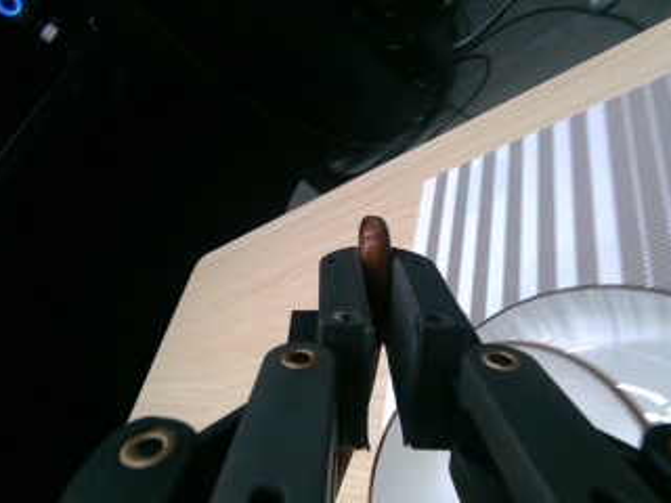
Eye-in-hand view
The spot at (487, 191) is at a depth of 35 centimetres.
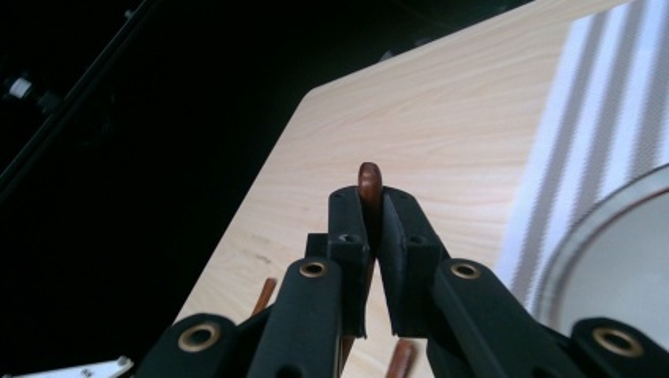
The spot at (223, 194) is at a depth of 121 centimetres.
